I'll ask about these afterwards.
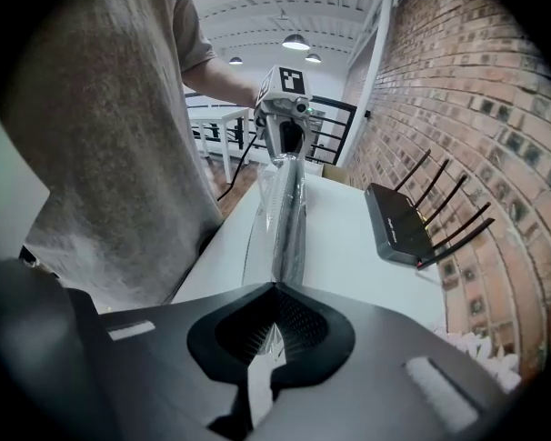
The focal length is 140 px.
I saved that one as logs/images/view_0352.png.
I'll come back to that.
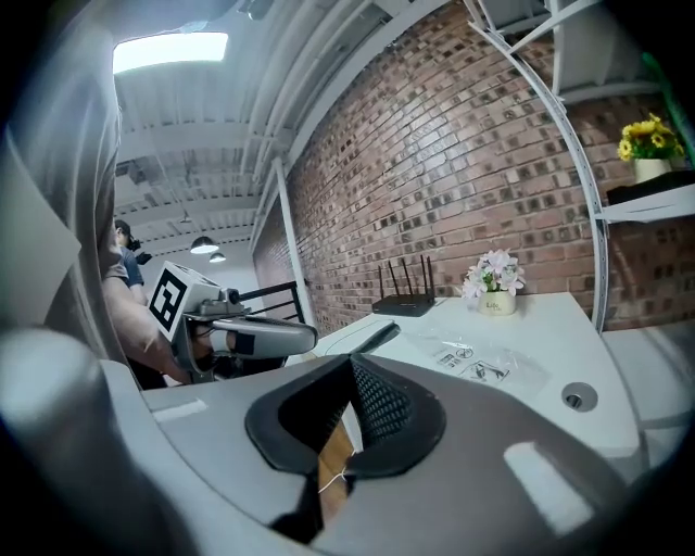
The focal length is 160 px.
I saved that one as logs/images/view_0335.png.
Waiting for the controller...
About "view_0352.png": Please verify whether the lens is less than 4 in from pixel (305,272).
No
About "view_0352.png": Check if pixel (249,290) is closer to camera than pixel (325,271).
Yes
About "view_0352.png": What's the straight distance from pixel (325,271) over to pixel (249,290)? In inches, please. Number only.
7.8
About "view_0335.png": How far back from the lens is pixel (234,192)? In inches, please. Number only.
111.1
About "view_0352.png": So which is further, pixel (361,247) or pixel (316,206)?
pixel (316,206)
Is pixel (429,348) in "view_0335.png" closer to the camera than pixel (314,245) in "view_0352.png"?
No
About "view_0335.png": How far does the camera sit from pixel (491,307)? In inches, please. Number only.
16.5
